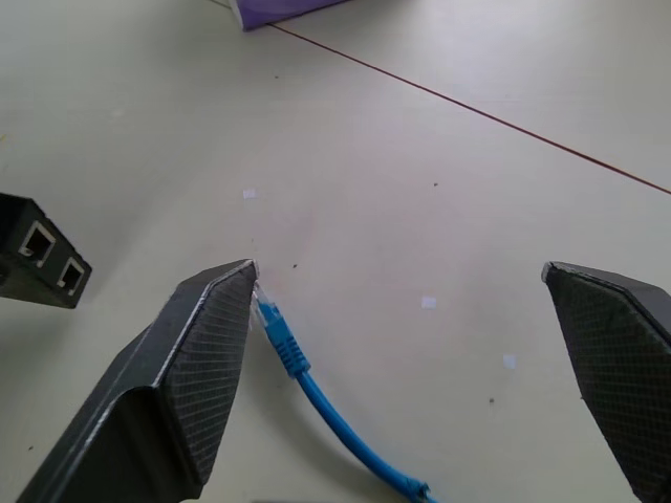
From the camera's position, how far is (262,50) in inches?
9.84

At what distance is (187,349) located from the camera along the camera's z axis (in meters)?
0.064

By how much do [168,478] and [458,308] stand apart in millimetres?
126

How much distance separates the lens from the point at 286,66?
243 millimetres

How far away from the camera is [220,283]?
0.080 m

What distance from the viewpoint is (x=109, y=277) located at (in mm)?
173

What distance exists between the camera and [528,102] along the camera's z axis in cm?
22.3

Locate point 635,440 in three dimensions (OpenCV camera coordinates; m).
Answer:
(0.051, 0.032, 0.069)

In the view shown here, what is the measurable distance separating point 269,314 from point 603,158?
178 millimetres

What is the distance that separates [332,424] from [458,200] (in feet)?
0.374

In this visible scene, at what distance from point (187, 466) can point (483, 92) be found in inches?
9.08

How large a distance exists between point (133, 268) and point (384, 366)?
4.40 inches

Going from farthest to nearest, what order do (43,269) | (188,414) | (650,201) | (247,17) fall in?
(247,17)
(650,201)
(43,269)
(188,414)

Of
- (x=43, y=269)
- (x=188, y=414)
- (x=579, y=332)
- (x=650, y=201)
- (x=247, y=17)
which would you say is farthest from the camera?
(x=247, y=17)

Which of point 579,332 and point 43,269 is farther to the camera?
point 43,269

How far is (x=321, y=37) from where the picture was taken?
10.09 inches

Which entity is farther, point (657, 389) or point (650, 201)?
point (650, 201)

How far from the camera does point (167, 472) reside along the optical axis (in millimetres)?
63

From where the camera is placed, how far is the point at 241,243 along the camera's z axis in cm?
18.2

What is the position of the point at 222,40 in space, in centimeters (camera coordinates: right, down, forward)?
(-6.7, -13.1, 25.6)

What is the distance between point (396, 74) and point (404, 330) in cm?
15.4

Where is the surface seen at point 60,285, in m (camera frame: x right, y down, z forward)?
(-0.102, 0.013, 0.154)

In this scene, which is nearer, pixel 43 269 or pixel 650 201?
pixel 43 269
